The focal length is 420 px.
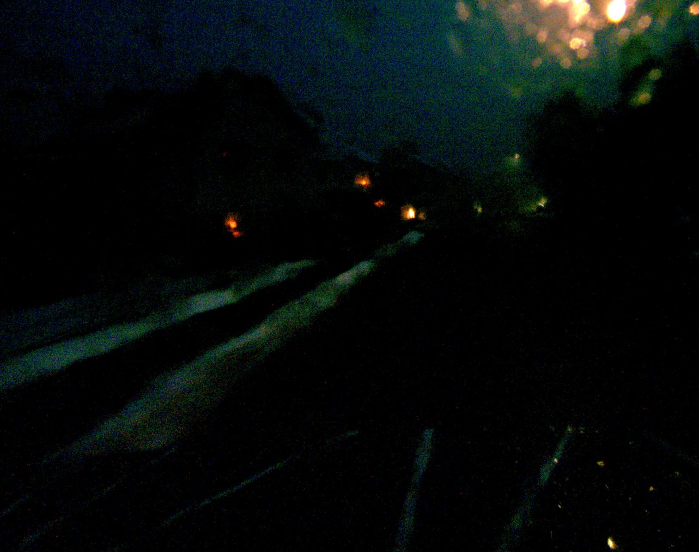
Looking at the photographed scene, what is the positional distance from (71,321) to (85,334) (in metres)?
2.29

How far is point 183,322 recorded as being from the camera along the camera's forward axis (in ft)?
23.4

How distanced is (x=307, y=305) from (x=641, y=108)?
94.8 ft

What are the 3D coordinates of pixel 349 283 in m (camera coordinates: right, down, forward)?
(0.06, 0.14, 9.91)

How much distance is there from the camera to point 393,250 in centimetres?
1599

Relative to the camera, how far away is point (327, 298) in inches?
325

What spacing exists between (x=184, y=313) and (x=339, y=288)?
2.95 meters

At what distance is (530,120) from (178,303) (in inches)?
1671

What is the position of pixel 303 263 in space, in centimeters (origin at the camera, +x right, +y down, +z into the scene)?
(-128, -42, 1312)

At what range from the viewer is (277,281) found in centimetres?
1045

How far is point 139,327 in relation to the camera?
22.6ft

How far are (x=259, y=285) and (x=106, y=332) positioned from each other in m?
3.50

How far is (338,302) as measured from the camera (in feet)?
26.8

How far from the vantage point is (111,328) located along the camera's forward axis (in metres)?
6.47

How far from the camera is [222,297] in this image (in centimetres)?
866

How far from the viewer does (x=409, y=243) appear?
61.8 feet

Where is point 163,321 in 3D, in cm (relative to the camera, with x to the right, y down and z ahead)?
(-268, 63, 707)
